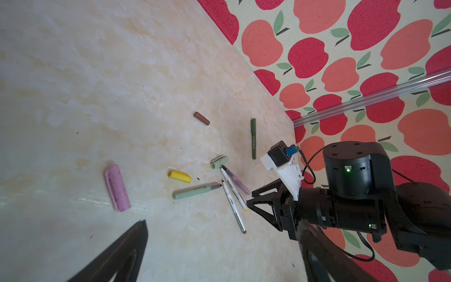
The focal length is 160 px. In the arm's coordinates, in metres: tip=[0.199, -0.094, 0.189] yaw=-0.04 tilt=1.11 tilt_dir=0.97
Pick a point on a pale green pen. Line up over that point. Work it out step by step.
Pale green pen: at (185, 193)
Spot straight below the gripper: (119, 219)
Gap right in the picture: about 0.096 m
Gap up in the picture: about 0.035 m
Picture right, in the arm's axes = (cos(yaw), sin(yaw)) = (cos(-0.04), sin(-0.04)) = (0.999, -0.040)
Picture up, in the arm's axes = (-sin(yaw), cos(yaw)) = (0.040, 0.999)
Move = gap right * picture right + gap up * picture up = 0.096 * (0.999, -0.040) + 0.035 * (0.040, 0.999) = (0.097, 0.031) m
New position = tip + move = (0.199, -0.094) + (0.097, 0.031) = (0.296, -0.063) m
Distance to move = sqrt(0.097^2 + 0.031^2) = 0.102 m
Already lined up (within 0.02 m)? 0.102 >= 0.02, so no
